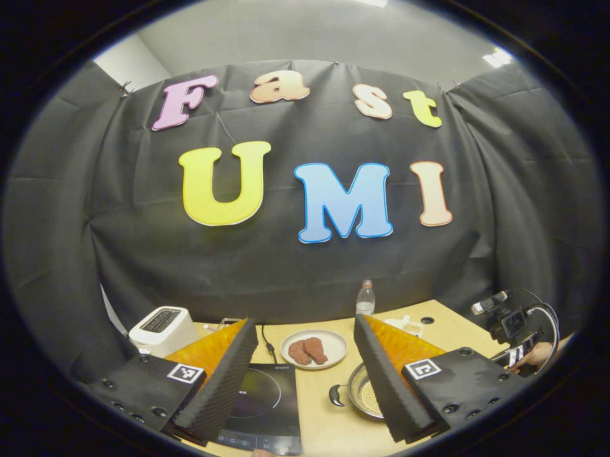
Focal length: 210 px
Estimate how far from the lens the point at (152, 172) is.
Approx. 61.6 centimeters.
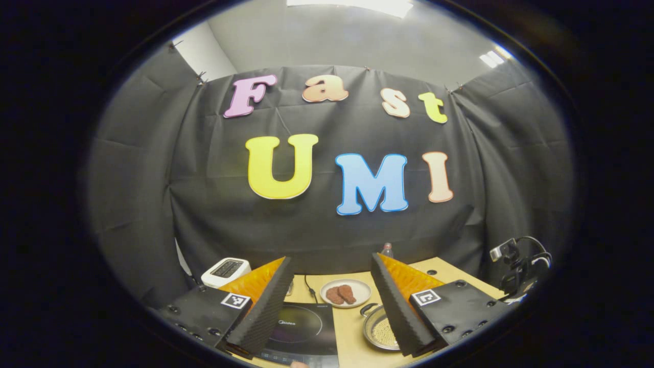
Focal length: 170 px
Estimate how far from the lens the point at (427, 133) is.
Approx. 78.2 centimeters.
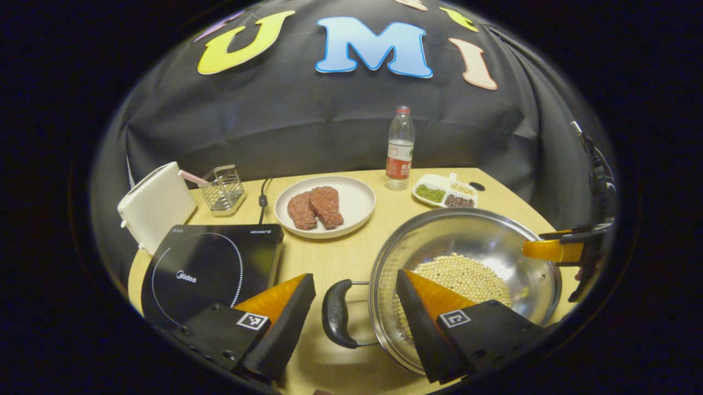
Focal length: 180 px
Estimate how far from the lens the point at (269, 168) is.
Approx. 51.8 centimeters.
